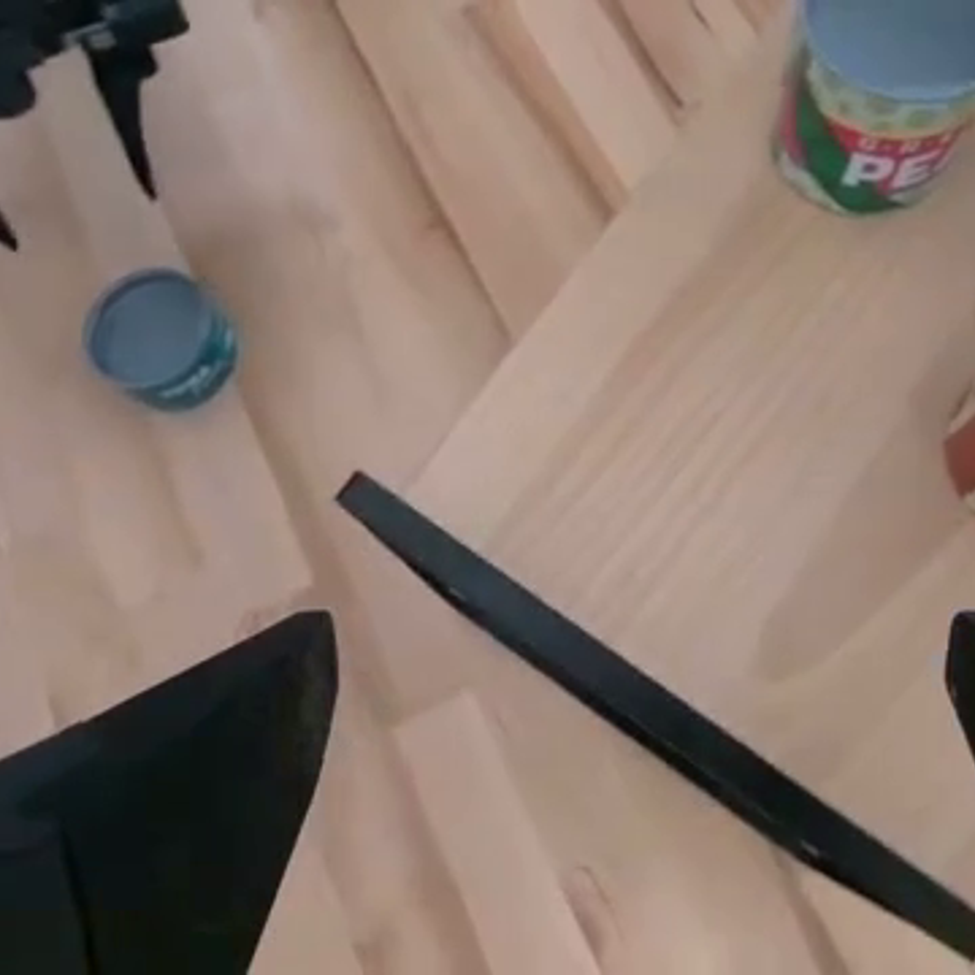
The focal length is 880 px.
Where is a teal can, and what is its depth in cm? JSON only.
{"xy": [161, 334], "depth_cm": 43.6}
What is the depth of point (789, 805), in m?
0.217
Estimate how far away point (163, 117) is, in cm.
50.7
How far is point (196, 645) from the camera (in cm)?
41.9
